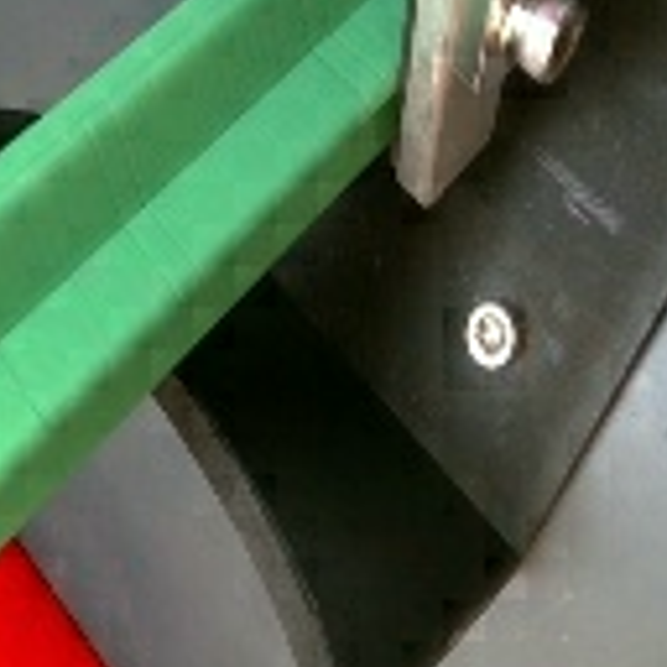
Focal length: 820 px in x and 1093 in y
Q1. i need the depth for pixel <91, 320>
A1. Estimated at 0.114 meters.

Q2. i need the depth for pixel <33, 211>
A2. Estimated at 0.110 meters.

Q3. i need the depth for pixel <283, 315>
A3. Estimated at 0.177 meters.

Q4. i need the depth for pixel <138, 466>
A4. Estimated at 0.223 meters.

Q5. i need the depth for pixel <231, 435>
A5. Estimated at 0.136 meters.

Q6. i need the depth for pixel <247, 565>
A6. Estimated at 0.206 meters.

